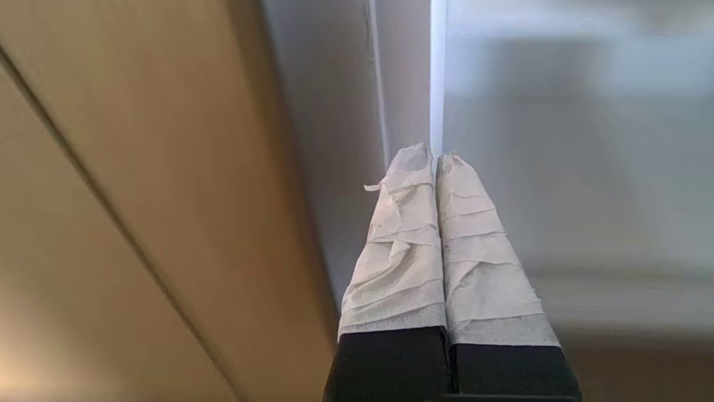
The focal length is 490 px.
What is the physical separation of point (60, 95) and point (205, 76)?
8.8 centimetres

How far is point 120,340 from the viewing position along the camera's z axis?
517 mm

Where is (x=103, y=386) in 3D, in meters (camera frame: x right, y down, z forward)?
(-0.314, 0.229, 0.627)

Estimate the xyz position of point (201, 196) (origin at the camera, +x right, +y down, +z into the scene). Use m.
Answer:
(-0.109, -0.004, 0.351)

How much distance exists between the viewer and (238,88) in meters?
0.284

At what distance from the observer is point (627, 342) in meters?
0.833

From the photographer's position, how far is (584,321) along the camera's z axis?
2.591 feet

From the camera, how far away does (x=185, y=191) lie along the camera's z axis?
1.140ft

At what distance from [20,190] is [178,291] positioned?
0.149 m

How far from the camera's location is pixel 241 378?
0.587 m

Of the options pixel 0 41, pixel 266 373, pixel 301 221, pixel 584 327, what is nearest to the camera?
pixel 0 41

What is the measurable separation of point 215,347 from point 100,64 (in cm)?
34.2

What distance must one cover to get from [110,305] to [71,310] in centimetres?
4.3

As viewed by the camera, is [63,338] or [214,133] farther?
[63,338]

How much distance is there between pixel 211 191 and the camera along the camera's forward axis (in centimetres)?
34.7

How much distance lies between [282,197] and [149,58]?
126 mm

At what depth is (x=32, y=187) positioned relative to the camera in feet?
1.136

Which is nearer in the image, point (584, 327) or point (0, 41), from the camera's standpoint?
point (0, 41)

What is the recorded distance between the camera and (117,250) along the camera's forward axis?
394 mm

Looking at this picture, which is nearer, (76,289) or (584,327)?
(76,289)

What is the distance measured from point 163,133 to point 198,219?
0.081m

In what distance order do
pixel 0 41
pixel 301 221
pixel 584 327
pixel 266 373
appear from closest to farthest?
pixel 0 41 < pixel 301 221 < pixel 266 373 < pixel 584 327

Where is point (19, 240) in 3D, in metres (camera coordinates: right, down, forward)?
(-0.260, 0.030, 0.390)
